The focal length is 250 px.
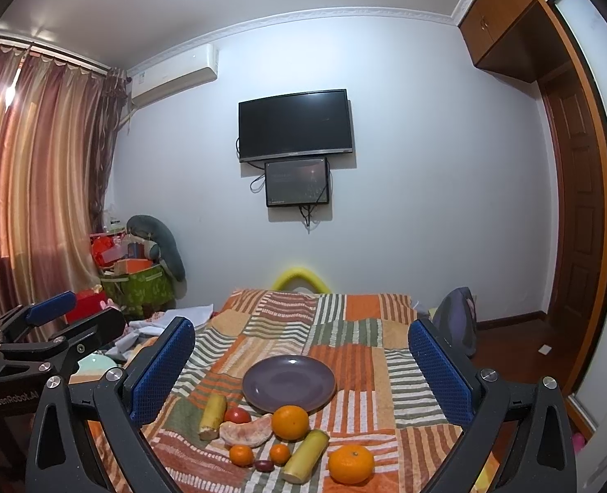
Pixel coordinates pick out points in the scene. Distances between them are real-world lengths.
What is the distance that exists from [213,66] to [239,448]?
6.922 feet

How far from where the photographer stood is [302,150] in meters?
1.48

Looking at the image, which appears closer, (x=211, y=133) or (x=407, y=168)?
(x=407, y=168)

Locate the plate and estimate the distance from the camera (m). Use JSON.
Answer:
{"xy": [290, 383], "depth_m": 0.485}

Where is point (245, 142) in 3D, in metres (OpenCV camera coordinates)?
(-0.372, -0.674, 1.521)

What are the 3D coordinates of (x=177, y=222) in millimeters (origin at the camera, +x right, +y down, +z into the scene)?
(-953, -183, 1750)

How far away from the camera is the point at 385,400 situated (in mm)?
410

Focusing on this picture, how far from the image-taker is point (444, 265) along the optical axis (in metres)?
1.51

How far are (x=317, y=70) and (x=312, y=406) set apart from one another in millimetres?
1833

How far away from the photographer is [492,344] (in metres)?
1.33

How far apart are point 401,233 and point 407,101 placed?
0.89 m

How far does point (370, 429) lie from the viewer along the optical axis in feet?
1.13

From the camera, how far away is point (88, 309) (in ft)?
2.78

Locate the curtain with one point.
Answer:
(37,115)

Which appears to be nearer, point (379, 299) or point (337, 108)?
point (379, 299)

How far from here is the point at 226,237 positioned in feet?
5.60

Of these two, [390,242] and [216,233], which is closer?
[390,242]

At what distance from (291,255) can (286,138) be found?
2.461 feet

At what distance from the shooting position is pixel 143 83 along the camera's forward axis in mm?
1502
